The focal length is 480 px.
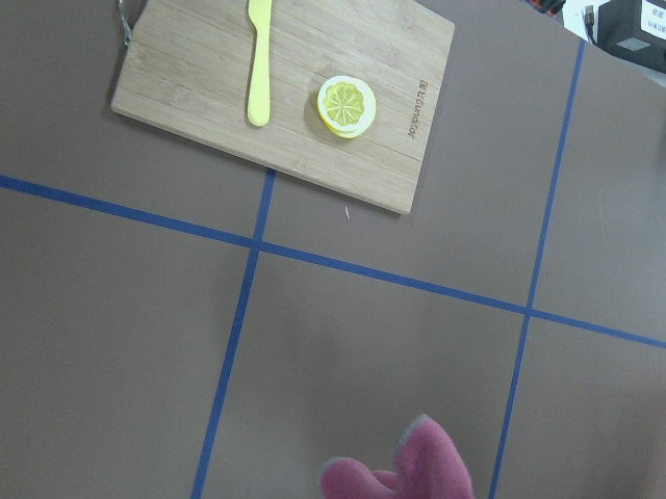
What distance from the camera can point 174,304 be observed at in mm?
478

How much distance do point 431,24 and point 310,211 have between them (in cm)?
27.1

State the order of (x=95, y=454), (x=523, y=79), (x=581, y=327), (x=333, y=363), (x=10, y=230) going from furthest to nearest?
(x=581, y=327), (x=523, y=79), (x=333, y=363), (x=95, y=454), (x=10, y=230)

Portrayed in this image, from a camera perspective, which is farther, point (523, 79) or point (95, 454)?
point (523, 79)

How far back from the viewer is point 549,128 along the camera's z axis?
0.68 meters

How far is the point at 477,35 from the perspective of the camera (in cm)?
62.1

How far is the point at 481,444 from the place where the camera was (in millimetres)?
639

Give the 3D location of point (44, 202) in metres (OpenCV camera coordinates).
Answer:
(-0.258, -0.045, 0.431)

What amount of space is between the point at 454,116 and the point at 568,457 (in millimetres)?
518

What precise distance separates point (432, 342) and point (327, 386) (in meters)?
0.15

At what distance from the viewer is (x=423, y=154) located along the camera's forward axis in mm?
575

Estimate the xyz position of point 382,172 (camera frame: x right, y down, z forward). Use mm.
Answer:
(56, -92, 554)

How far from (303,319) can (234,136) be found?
207mm

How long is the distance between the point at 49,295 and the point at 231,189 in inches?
7.62

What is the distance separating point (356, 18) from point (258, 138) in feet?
0.59

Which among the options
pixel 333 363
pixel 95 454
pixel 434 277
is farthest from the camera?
pixel 434 277

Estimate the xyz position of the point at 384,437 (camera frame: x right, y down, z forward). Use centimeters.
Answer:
(6.1, 22.1, 57.9)

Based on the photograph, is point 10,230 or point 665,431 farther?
point 665,431

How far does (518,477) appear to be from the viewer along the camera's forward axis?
66.7 centimetres

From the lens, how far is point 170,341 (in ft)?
1.57

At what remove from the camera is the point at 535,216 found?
2.192ft

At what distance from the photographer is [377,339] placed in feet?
1.88
